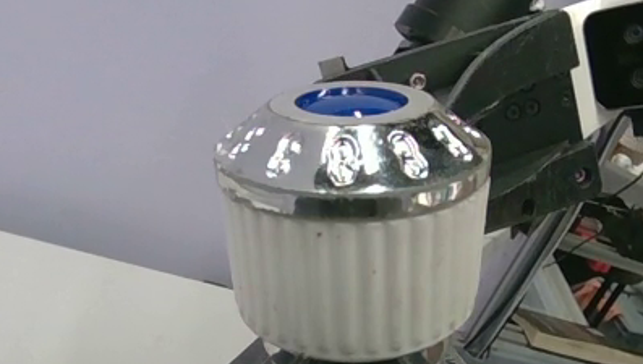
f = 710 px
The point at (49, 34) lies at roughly 78.6 cm from the camera.
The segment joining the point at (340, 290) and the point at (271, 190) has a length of 1.5 cm.
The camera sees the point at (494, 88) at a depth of 26.0 cm.
